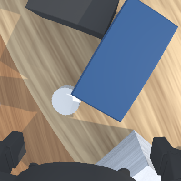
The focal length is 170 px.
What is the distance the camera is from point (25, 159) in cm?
17.7

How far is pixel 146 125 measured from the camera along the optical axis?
0.157 meters

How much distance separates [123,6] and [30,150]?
170 millimetres

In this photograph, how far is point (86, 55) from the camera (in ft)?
0.484

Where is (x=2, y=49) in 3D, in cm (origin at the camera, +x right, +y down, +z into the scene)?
(-9.1, -4.1, 15.2)

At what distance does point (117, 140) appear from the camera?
0.162m

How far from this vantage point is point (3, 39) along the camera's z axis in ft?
0.491

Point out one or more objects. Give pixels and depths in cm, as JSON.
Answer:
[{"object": "block", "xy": [124, 59], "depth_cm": 9.7}, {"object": "cap", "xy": [65, 100], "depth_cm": 14.5}]

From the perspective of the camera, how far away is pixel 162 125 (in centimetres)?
15.6

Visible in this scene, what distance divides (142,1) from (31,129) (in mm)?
169

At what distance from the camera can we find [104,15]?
0.104 m

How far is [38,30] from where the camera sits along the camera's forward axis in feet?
0.478

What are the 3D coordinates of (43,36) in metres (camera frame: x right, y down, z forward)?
(-0.044, -0.050, 0.147)
